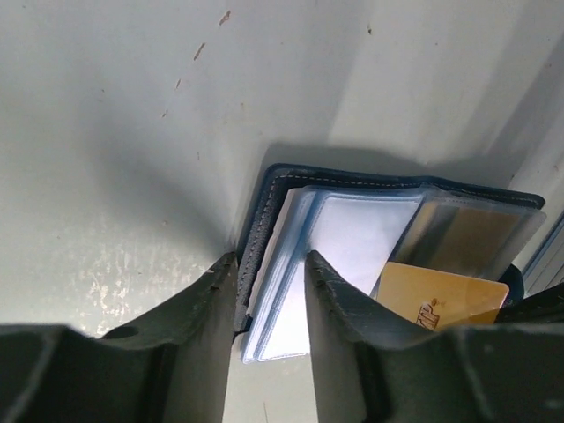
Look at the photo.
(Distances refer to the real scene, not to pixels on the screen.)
How far would I have to move to get from the spot at pixel column 382, row 25 to the spot at pixel column 93, row 91 in a straight line? Round it. Use a full sentence.
Between the spot at pixel column 382, row 25 and the spot at pixel column 93, row 91, the distance is 3 inches.
Work out how far the spot at pixel column 419, row 335 is from the camera's viewpoint. Round it. Use a full sentence.
By my estimate, the spot at pixel column 419, row 335 is 3 inches from the camera.
how far between the spot at pixel column 432, row 168 and the spot at pixel column 270, row 63
Round it. Use a full sentence.
The Euclidean distance from the spot at pixel column 432, row 168 to the spot at pixel column 270, row 63 measures 4 inches.
